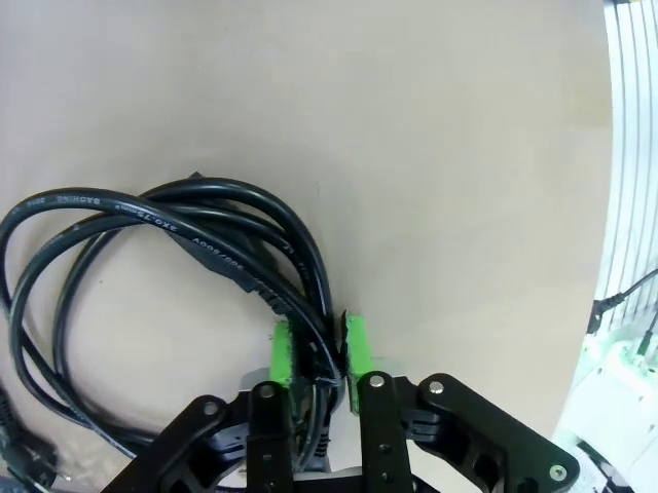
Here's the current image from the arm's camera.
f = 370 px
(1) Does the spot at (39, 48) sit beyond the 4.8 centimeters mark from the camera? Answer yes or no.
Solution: yes
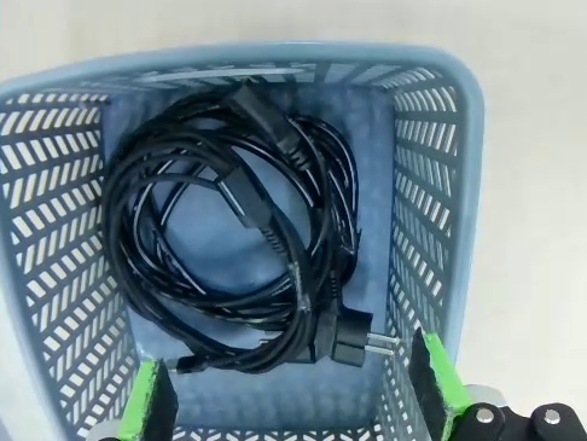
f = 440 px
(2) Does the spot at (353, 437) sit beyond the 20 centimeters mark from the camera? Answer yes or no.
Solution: yes
